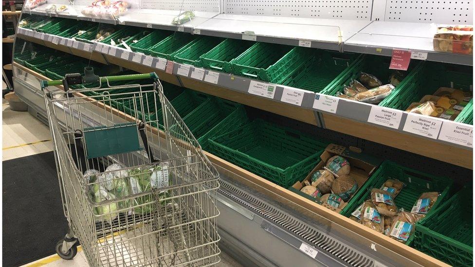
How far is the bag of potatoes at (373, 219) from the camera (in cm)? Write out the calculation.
Opposite edges: (366, 200), (383, 233)
Actual size: about 17.9 cm
Size in pixels = sqrt((383 - 366)^2 + (233 - 200)^2) = 37 px
Focal length: about 370 px
Distance = focal length * actual size / size in pixels = 370 * 17.9 / 37 = 179.0 cm
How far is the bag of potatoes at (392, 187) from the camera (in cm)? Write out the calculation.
Opposite edges: (384, 182), (401, 190)
Actual size: about 9.9 cm
Size in pixels = sqrt((401 - 384)^2 + (190 - 182)^2) = 19 px
Distance = focal length * actual size / size in pixels = 370 * 9.9 / 19 = 192.8 cm
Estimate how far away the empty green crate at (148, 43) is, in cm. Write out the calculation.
Opposite edges: (133, 51), (168, 31)
Actual size: about 34.4 cm
Size in pixels = sqrt((168 - 133)^2 + (51 - 31)^2) = 40 px
Distance = focal length * actual size / size in pixels = 370 * 34.4 / 40 = 318.2 cm
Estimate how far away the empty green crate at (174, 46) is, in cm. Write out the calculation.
Opposite edges: (149, 53), (194, 36)
Actual size: about 37.9 cm
Size in pixels = sqrt((194 - 149)^2 + (53 - 36)^2) = 48 px
Distance = focal length * actual size / size in pixels = 370 * 37.9 / 48 = 292.1 cm
